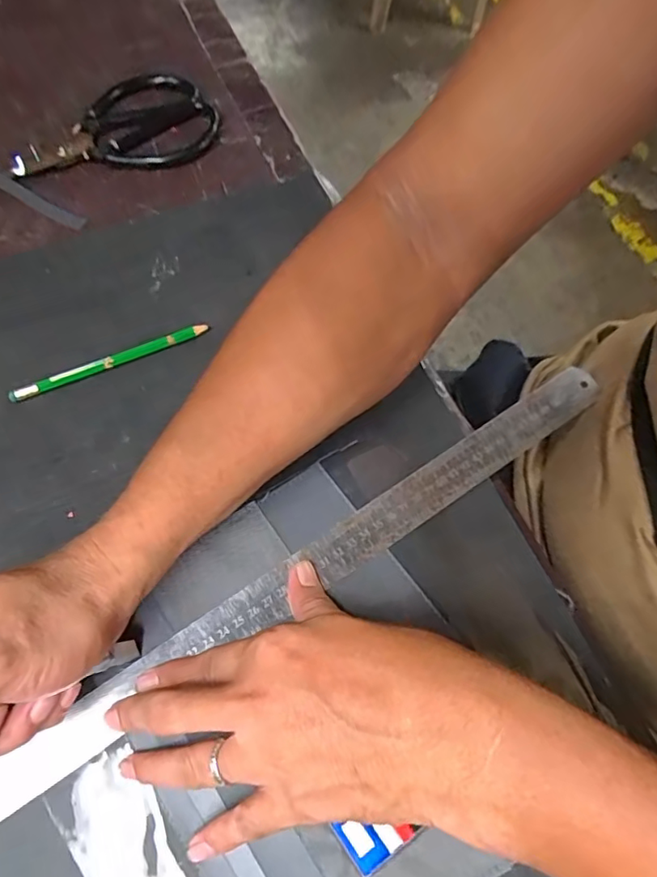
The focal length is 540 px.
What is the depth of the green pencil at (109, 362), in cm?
36.4
